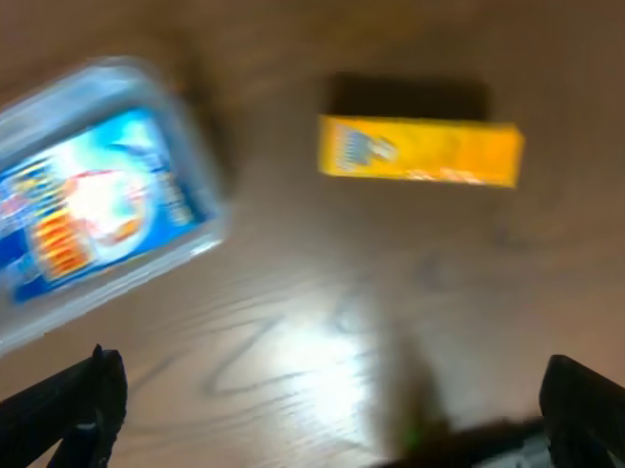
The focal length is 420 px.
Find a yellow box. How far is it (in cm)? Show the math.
Pixel: (375, 147)
Edge pixels: (320, 144), (519, 156)
Apparent span = √((519 − 320)² + (156 − 144)²) = 199 px
Real span ≈ 14.4 cm
Distance from the camera = focal length × real span / apparent span = 420 × 14.4 / 199 = 30.4 cm
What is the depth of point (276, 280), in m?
0.38
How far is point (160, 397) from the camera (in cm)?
40.5
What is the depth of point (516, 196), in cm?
36.9
